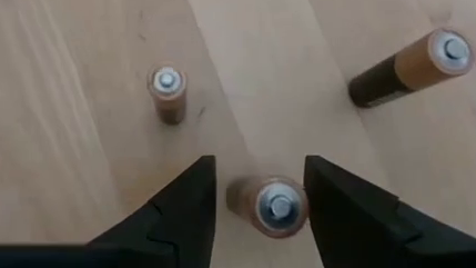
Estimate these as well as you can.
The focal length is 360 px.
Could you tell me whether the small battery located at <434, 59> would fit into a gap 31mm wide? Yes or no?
Yes
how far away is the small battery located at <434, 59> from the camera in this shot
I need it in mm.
The depth is 92mm.
